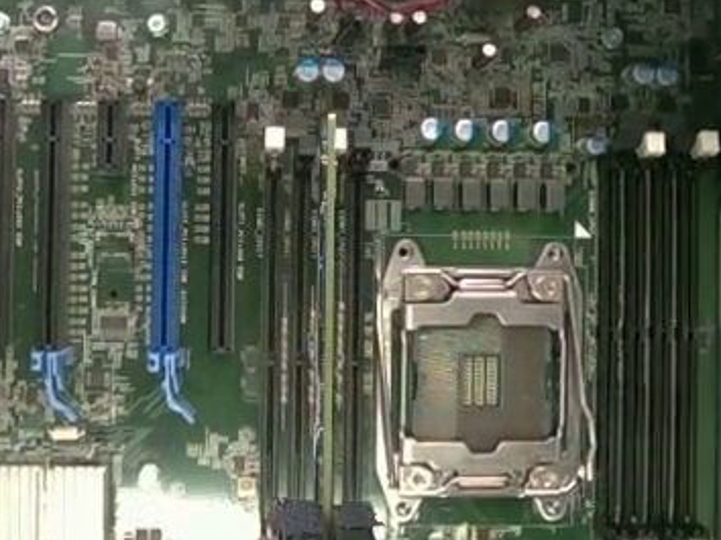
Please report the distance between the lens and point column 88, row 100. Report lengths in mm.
284 mm
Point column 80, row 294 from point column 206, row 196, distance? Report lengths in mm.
58 mm
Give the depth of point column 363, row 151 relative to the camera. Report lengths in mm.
285 mm
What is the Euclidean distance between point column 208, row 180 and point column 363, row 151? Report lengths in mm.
57 mm
